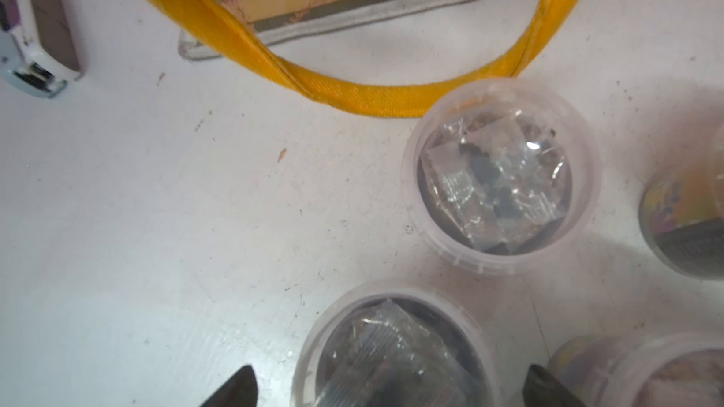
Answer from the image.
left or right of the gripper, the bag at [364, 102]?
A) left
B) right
A) left
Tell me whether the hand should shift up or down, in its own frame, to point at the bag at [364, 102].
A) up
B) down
A) up
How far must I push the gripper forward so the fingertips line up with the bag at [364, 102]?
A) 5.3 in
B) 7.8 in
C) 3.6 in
A) 5.3 in
